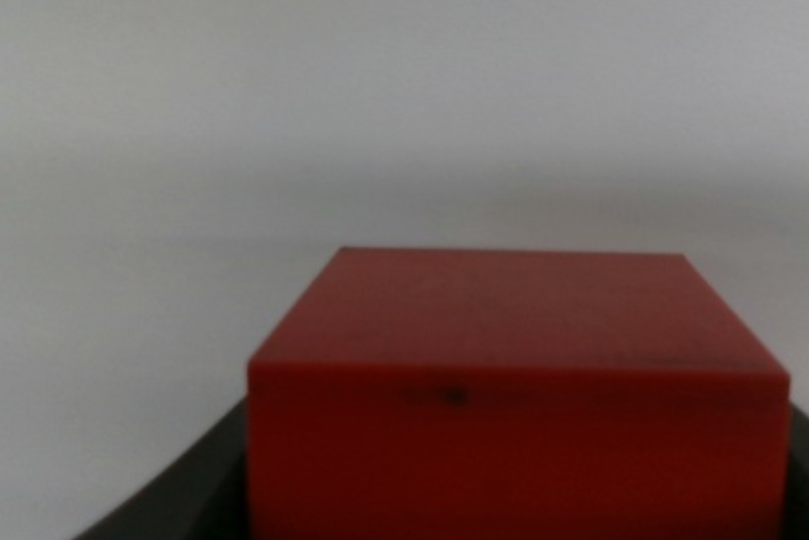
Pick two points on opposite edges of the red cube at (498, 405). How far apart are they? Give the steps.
Real size ≈ 5.4 cm
Endpoints: (248, 405), (788, 405)
Size in pixels = 788 - 248 = 540 px
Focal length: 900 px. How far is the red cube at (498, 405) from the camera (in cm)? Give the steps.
Depth = focal length · real size / size in pixels = 900 · 5.4 / 540 = 9.0 cm
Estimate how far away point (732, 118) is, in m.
0.163
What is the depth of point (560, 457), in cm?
8.8
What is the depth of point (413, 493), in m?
0.089
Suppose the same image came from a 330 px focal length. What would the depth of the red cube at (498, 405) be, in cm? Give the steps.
Depth = focal length · real size / size in pixels = 330 · 5.4 / 540 = 3.3 cm
